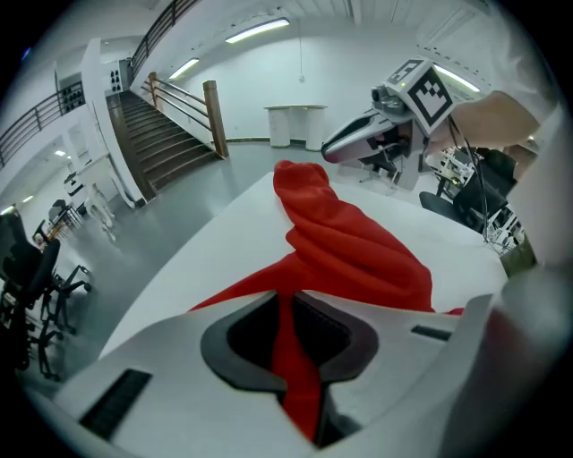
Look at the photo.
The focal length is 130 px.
the spot at (325, 119) or the spot at (305, 212) nearer to camera
the spot at (305, 212)
what depth is the spot at (374, 217) at
188mm
Less than 300mm between the lens and the spot at (295, 250)?
yes
